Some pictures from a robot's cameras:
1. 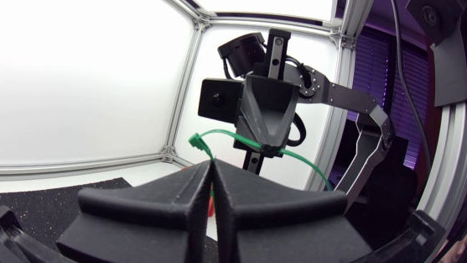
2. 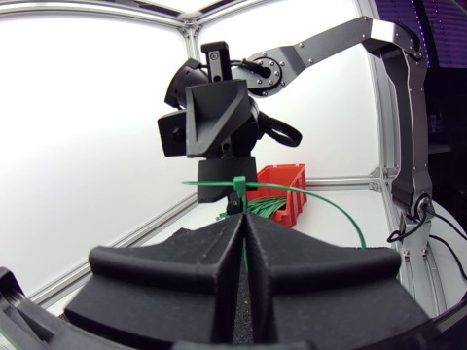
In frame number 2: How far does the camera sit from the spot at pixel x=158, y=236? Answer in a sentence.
In camera coordinates, the spot at pixel x=158, y=236 has a depth of 67.1 centimeters.

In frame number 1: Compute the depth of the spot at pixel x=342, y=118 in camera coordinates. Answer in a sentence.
Measured from the camera, the spot at pixel x=342, y=118 is 64.8 centimeters away.

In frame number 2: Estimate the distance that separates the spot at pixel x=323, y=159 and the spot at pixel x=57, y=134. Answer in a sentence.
From the spot at pixel x=323, y=159 to the spot at pixel x=57, y=134 it is 87.3 centimeters.

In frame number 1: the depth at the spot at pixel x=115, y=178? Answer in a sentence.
Relative to the camera, the spot at pixel x=115, y=178 sits at a depth of 56.9 centimeters.

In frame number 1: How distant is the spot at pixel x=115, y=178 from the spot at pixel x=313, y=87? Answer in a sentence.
The estimated distance from the spot at pixel x=115, y=178 to the spot at pixel x=313, y=87 is 66.1 centimeters.

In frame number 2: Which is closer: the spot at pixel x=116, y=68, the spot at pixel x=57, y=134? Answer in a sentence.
Between the spot at pixel x=116, y=68 and the spot at pixel x=57, y=134, the one more in the foreground is the spot at pixel x=57, y=134.

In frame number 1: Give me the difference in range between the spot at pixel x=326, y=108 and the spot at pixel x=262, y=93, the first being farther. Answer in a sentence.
The spot at pixel x=326, y=108 sits deeper in the scene than the spot at pixel x=262, y=93, by 55.6 centimeters.

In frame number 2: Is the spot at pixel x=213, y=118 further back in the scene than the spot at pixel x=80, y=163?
No

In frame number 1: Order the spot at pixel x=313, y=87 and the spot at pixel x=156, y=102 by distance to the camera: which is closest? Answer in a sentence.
Comparing the spot at pixel x=313, y=87 and the spot at pixel x=156, y=102, the smaller distance from the camera belongs to the spot at pixel x=313, y=87.

